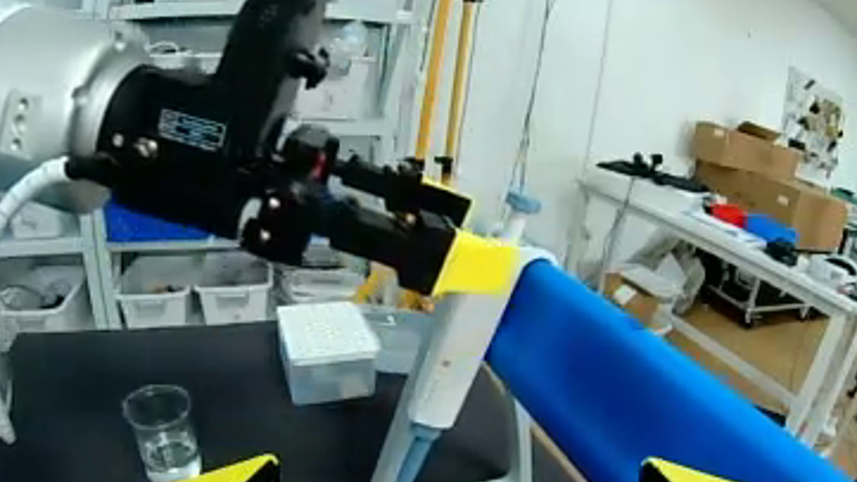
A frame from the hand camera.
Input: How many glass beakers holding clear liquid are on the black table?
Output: There is one glass beaker holding clear liquid.
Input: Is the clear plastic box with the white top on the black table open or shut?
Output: Shut
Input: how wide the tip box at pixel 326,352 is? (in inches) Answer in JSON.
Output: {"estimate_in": 4.5}
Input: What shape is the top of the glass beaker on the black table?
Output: The top of the beaker is round.
